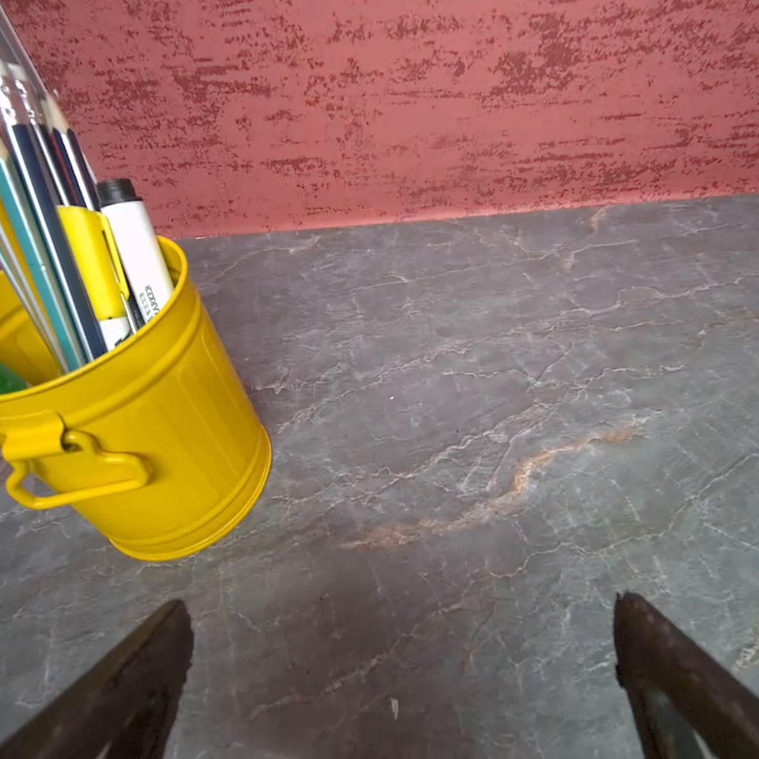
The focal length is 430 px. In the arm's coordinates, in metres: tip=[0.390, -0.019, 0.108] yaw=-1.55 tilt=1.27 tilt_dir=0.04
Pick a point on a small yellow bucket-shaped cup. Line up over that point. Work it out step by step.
Small yellow bucket-shaped cup: at (179, 420)
Going straight down, the gripper lands at: (422, 714)
Gap right in the picture ~ -0.091 m
Gap up in the picture ~ 0.078 m
Picture right, in the arm's axes = (cos(yaw), sin(yaw)) = (cos(-1.55), sin(-1.55)) = (0.021, -1.000)
Picture up, in the arm's axes = (-sin(yaw), cos(yaw)) = (1.000, 0.021)
Move = gap right * picture right + gap up * picture up = -0.091 * (0.021, -1.000) + 0.078 * (1.000, 0.021) = (0.076, 0.093) m
Target = tip + move = (0.390, -0.019) + (0.076, 0.093) = (0.466, 0.074) m
Length of the move = sqrt(0.076**2 + 0.093**2) = 0.120 m
Lined up before the move (within 0.02 m)? 0.120 >= 0.02, so no
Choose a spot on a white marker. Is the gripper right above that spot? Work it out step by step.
White marker: at (137, 246)
Going straight down, the gripper lands at: (422, 714)
Gap right in the picture ~ -0.109 m
Gap up in the picture ~ 0.129 m
Picture right, in the arm's axes = (cos(yaw), sin(yaw)) = (cos(-1.55), sin(-1.55)) = (0.021, -1.000)
Picture up, in the arm's axes = (-sin(yaw), cos(yaw)) = (1.000, 0.021)
Move = gap right * picture right + gap up * picture up = -0.109 * (0.021, -1.000) + 0.129 * (1.000, 0.021) = (0.127, 0.112) m
Target = tip + move = (0.390, -0.019) + (0.127, 0.112) = (0.517, 0.093) m
Length of the move = sqrt(0.127**2 + 0.112**2) = 0.169 m
Lined up (within 0.02 m)? 0.169 >= 0.02, so no
